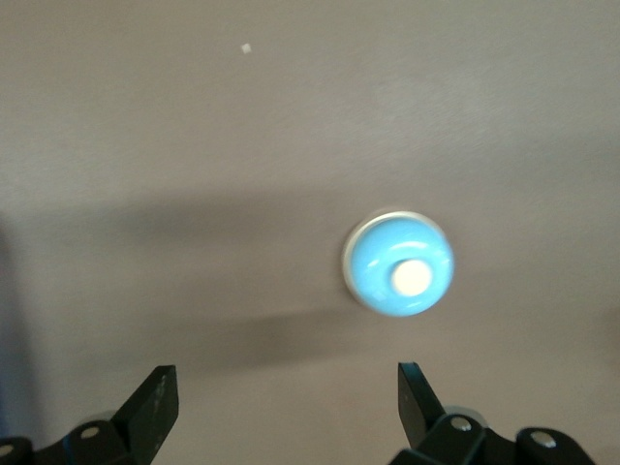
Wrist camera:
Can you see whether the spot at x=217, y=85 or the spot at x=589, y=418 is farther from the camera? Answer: The spot at x=589, y=418.
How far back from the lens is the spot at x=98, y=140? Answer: 223 millimeters.
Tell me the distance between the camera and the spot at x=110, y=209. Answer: 230 millimeters.
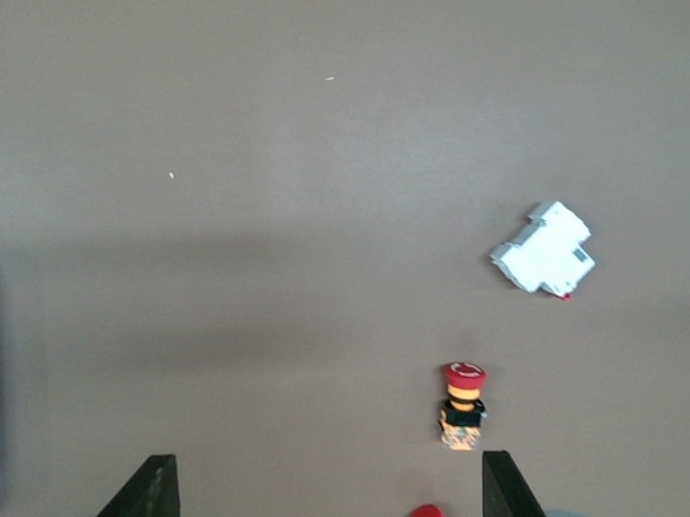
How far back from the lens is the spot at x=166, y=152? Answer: 473 millimeters.
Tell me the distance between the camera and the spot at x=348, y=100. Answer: 472 millimeters.
